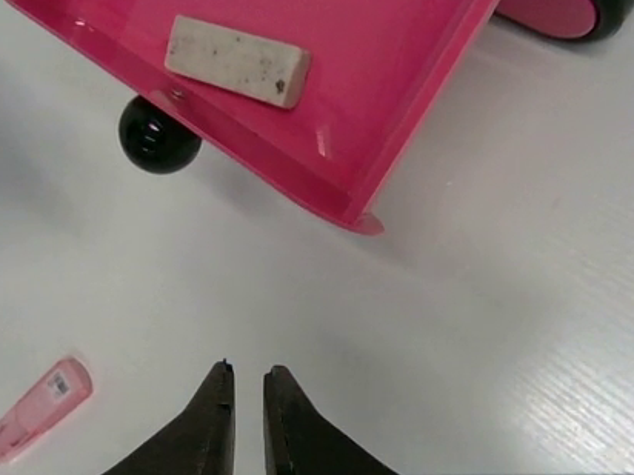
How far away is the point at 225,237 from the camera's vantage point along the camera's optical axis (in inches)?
13.04

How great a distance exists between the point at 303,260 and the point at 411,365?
7.6cm

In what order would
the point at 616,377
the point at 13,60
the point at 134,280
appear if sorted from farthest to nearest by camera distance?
the point at 13,60, the point at 134,280, the point at 616,377

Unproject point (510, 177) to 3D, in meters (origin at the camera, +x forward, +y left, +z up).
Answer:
(0.296, -0.090, 0.028)

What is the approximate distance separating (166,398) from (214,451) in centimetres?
24.8

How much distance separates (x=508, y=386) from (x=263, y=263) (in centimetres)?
13.5

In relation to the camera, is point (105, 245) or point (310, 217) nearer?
point (310, 217)

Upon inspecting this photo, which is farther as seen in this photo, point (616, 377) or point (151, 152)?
point (616, 377)

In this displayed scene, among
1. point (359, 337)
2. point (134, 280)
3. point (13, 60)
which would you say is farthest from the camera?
point (13, 60)

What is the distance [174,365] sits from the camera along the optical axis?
32.6cm

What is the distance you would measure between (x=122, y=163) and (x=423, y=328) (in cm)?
20.0

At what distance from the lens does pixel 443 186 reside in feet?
1.00

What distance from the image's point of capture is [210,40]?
0.22 metres

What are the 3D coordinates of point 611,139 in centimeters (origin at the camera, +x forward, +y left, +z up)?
(28.7, -13.1, 4.3)

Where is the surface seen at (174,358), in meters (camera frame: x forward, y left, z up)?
(0.327, 0.079, -0.067)

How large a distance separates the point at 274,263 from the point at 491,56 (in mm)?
147

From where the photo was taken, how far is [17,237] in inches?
14.64

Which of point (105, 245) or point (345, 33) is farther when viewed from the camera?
point (105, 245)

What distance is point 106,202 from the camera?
1.171 ft

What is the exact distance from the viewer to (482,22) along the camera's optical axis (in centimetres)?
16.7

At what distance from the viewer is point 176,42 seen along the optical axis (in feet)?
0.74

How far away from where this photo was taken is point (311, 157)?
0.708 ft

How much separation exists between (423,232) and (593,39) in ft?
0.36
